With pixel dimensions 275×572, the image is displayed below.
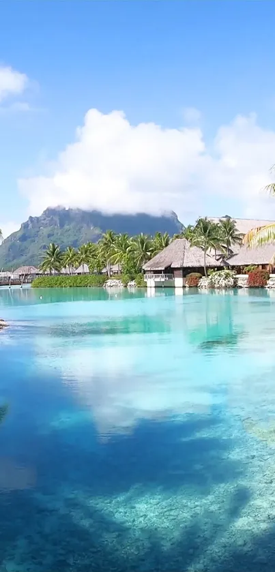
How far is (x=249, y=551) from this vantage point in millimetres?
3654

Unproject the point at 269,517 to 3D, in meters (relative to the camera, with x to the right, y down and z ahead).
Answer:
(1.04, 1.82, 4.14)

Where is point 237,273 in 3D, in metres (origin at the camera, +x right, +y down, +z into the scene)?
(7.83, -1.01, 41.09)

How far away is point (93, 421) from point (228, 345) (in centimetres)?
585

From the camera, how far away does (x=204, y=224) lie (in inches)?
1519

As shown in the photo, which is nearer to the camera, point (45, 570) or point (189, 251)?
point (45, 570)

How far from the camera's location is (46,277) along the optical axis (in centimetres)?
5291

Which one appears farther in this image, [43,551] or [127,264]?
[127,264]

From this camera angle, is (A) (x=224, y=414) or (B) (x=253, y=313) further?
(B) (x=253, y=313)

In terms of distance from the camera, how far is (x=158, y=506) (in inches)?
174

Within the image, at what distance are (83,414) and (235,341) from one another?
625 cm

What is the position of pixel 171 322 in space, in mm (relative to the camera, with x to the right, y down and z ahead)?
(1105, 1194, 17062)

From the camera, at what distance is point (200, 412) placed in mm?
7227

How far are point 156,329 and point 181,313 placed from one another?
13.7 ft

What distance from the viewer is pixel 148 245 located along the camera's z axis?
47.2m

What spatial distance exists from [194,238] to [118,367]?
3123 centimetres

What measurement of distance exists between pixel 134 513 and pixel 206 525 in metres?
0.61

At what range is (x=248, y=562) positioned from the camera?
3.53 m

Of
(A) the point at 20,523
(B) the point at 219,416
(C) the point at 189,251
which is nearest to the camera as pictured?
(A) the point at 20,523

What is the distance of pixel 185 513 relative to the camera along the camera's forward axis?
428 centimetres

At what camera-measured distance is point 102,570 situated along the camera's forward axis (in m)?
3.53

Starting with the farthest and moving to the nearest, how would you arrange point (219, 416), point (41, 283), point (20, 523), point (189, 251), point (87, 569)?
point (41, 283) → point (189, 251) → point (219, 416) → point (20, 523) → point (87, 569)

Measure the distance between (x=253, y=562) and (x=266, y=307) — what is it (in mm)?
17536
